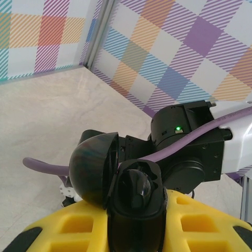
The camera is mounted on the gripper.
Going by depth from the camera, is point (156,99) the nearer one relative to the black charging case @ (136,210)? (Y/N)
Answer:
N
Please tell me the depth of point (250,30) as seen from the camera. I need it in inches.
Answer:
22.0 in
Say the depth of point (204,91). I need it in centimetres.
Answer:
68.3 cm
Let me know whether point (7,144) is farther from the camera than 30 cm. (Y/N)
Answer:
Y
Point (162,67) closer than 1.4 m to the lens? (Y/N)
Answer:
Y
